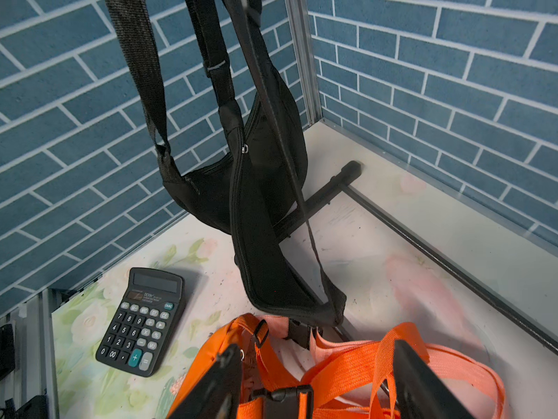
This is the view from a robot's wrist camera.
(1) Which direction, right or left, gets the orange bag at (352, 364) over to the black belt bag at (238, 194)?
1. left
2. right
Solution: 1
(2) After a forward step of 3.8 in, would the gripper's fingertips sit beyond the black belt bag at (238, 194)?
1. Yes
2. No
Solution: 2
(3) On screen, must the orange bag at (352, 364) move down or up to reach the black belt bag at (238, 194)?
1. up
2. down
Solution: 1
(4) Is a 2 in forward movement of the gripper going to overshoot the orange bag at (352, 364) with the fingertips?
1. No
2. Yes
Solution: 1
